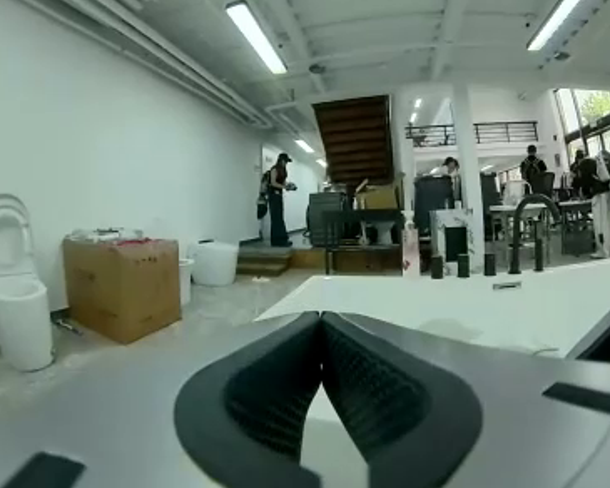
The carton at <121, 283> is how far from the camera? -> 146.4 cm
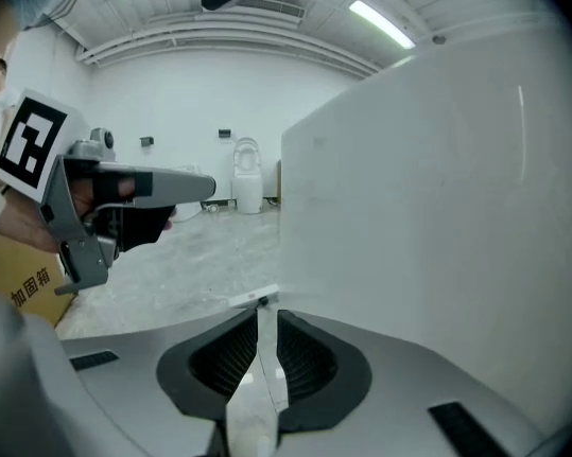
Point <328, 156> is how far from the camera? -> 22.4 cm
